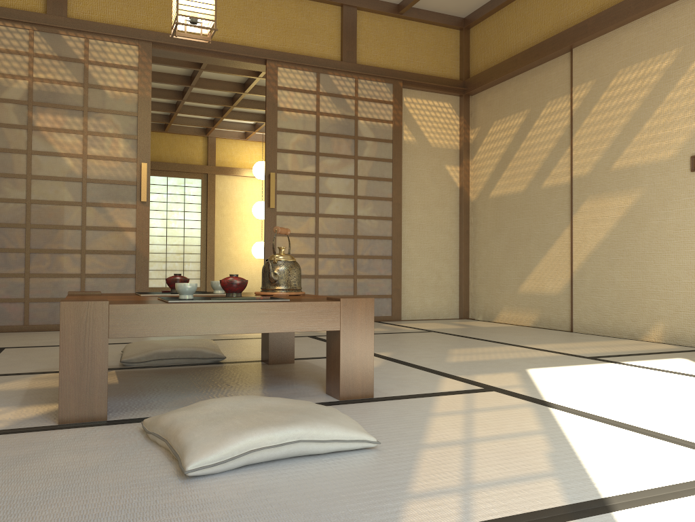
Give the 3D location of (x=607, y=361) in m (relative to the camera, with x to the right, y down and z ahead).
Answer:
(1.32, 0.51, 3.05)

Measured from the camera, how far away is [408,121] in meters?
5.82

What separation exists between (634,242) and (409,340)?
5.72 feet

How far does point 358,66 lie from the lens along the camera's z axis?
218 inches

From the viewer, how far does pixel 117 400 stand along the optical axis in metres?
2.04

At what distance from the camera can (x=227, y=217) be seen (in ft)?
36.2

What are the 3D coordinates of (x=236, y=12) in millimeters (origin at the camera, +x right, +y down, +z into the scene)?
(-950, -2125, 5155)

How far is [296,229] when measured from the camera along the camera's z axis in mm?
5236

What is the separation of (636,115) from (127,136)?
3757 millimetres

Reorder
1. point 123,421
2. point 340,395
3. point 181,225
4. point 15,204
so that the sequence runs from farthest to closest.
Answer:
point 181,225
point 15,204
point 340,395
point 123,421

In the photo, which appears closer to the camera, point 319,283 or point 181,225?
point 319,283

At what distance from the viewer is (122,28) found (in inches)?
186

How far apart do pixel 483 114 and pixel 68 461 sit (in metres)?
5.24

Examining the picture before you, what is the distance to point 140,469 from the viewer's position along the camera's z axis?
1.33 meters

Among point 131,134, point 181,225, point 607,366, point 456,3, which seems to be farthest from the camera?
point 181,225

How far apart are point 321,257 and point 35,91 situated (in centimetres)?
255

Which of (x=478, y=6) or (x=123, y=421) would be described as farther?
(x=478, y=6)

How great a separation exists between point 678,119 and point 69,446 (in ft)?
13.0

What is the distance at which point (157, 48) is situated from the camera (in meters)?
4.82

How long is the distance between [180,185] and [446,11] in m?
6.35

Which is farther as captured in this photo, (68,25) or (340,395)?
(68,25)

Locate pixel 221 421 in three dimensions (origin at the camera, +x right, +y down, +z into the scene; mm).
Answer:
(-300, 382, 1432)

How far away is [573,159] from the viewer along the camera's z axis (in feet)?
15.5
